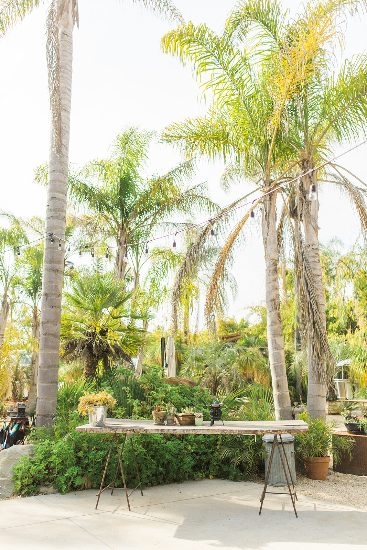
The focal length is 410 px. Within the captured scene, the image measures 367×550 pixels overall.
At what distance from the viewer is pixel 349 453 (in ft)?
21.5

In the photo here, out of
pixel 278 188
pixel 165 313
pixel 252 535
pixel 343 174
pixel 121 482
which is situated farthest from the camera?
pixel 165 313

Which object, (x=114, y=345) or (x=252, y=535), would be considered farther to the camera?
(x=114, y=345)

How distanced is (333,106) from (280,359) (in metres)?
4.60

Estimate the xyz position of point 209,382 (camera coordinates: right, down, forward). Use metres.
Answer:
(1.10, 4.47, 17.14)

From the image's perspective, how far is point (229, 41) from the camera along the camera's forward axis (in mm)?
7770

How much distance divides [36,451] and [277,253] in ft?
16.7

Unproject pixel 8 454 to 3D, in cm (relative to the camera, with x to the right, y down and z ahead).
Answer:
(-242, 247, 569)

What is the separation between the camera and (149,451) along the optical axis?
5.87m

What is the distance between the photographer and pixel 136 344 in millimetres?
8148

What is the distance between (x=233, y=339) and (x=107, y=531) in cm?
1762

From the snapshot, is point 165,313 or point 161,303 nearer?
point 161,303

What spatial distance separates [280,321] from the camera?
7066mm

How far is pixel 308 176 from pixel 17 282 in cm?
1469

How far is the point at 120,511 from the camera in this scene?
4688 millimetres

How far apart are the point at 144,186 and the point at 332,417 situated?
1078cm

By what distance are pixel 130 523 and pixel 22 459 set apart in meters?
2.00

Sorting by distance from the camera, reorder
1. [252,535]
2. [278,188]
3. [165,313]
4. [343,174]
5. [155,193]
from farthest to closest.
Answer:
[165,313], [155,193], [343,174], [278,188], [252,535]

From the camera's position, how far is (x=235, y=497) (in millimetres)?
5281

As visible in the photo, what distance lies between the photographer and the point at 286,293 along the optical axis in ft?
41.0

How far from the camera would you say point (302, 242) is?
7.00 m

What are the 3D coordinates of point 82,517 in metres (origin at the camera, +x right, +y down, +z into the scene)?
(-1.08, 2.61, 4.42)

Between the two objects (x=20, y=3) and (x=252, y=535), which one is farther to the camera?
(x=20, y=3)
